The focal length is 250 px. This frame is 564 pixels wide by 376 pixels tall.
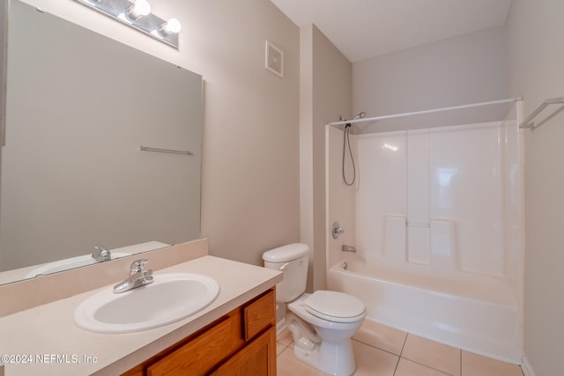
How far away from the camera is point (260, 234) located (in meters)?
1.86

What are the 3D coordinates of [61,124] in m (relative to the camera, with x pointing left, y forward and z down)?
(0.84, 0.95, -0.24)

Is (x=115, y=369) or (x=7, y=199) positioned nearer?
(x=115, y=369)

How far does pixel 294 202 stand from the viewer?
2.22 meters

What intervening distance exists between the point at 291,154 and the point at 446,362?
1.87 meters

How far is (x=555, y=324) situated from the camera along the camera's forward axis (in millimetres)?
1214

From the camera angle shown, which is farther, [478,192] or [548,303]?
[478,192]

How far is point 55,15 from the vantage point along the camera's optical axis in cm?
95

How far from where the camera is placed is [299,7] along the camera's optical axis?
204 centimetres

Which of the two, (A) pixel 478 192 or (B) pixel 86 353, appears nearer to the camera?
(B) pixel 86 353

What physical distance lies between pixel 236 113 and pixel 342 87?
160 centimetres

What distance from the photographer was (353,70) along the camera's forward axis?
3029 mm

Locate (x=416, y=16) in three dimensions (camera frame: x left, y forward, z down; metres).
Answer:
(-1.16, 2.17, -1.48)

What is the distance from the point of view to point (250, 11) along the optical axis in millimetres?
1785

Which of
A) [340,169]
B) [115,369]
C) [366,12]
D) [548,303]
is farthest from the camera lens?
[340,169]

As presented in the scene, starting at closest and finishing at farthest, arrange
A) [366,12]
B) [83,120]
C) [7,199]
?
[7,199], [83,120], [366,12]

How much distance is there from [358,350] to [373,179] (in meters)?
1.71

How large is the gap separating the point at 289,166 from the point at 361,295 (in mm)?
1332

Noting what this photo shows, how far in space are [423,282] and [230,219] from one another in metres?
2.02

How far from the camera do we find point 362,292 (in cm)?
227

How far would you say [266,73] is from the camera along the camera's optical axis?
1928 mm

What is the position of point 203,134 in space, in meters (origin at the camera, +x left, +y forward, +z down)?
(0.46, 1.48, -0.32)

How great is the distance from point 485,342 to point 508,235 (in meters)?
0.87
